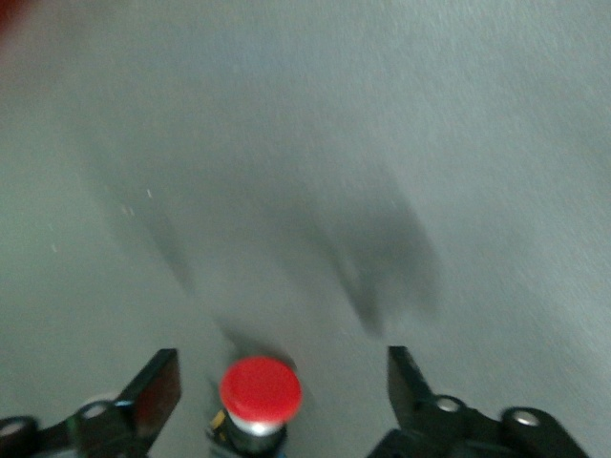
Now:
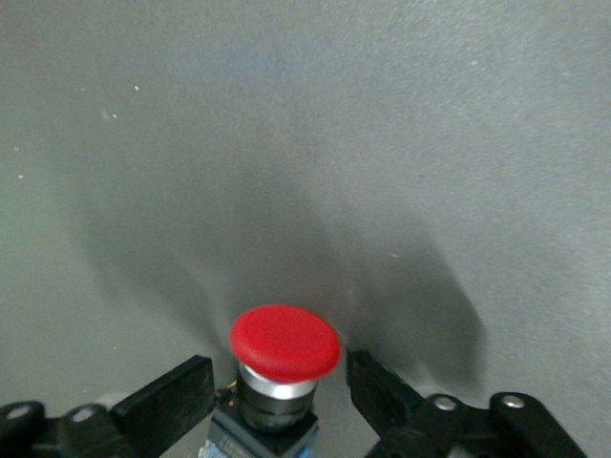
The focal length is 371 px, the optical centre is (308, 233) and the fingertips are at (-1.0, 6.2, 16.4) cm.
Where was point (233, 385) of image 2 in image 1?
[221, 418]
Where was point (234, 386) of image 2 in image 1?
[223, 422]
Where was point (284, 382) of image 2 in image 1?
[260, 425]
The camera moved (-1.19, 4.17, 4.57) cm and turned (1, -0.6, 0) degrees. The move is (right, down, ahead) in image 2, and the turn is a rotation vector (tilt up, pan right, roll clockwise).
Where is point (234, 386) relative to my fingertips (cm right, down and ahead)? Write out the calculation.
Match in image 1: (223, 422)
Lens distortion: small
With the camera's turn undone = (223, 422) rotated by (-1, 0.6, 0) degrees = (226, 430)
Disparity in y = 430 - 386 = 44 px
Pixels from centre = 430 - 233 = 197 px
Depth = (focal length * move down - pixels from centre * move ahead) / disparity = (371 * 4.17 - 197 * 4.57) / 44 = (1547.07 - 900.29) / 44 = 646.78 / 44 = 14.7 cm
Right of the camera = (x - centre x) * depth / focal length = (234 - 308) * 14.7 / 371 = -2.9 cm
Down from the camera = (y - centre y) * depth / focal length = (386 - 233) * 14.7 / 371 = 6.1 cm
From the fingertips = (right, down, depth) - fingertips = (-2.9, 6.1, 14.7) - (-1.0, 6.2, 16.4) = (-1.9, -0.1, -1.7) cm
Between the fingers? yes
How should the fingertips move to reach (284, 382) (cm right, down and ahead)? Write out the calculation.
Match in image 1: (260, 425)
Lens distortion: small
With the camera's turn undone = (260, 425) rotated by (-1, 0.6, 0) degrees = (264, 433)
Disparity in y = 433 - 382 = 51 px
Pixels from centre = 433 - 233 = 200 px
Depth = (focal length * move down - pixels from centre * move ahead) / disparity = (371 * 4.17 - 200 * 4.57) / 51 = (1547.07 - 914) / 51 = 633.07 / 51 = 12.4 cm
Right of the camera = (x - centre x) * depth / focal length = (284 - 308) * 12.4 / 371 = -0.8 cm
Down from the camera = (y - centre y) * depth / focal length = (382 - 233) * 12.4 / 371 = 5.0 cm
From the fingertips = (right, down, depth) - fingertips = (-0.8, 5.0, 12.4) - (-1.0, 6.2, 16.4) = (0.2, -1.2, -4.0) cm
Between the fingers? maybe
